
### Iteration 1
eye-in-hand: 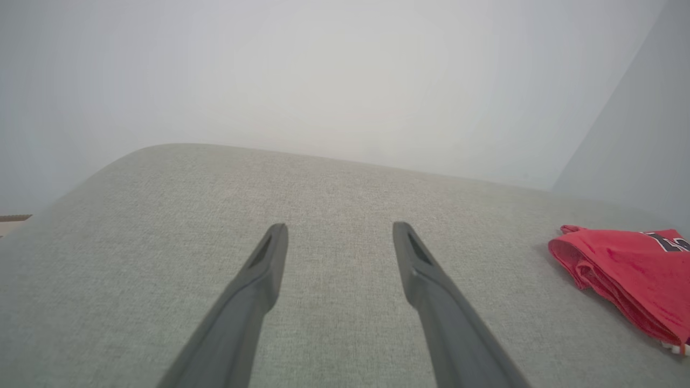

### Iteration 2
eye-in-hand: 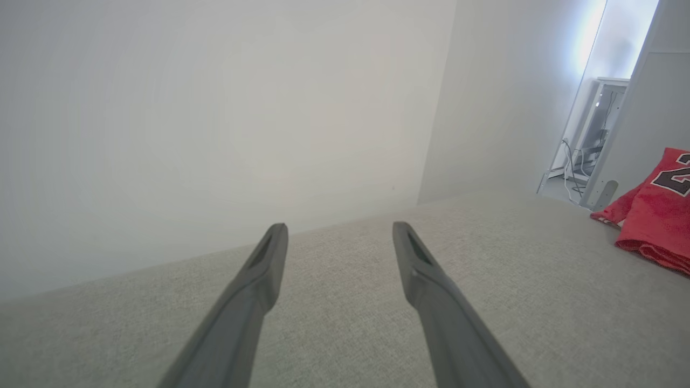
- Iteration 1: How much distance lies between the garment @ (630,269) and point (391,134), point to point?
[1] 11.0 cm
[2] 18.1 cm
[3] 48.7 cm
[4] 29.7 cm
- [3] 48.7 cm
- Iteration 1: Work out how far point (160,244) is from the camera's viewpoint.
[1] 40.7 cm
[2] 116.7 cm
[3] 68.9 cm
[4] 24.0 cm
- [4] 24.0 cm
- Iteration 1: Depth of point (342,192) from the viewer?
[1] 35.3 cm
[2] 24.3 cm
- [1] 35.3 cm
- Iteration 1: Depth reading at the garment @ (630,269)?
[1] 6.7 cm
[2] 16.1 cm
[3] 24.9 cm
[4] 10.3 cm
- [3] 24.9 cm
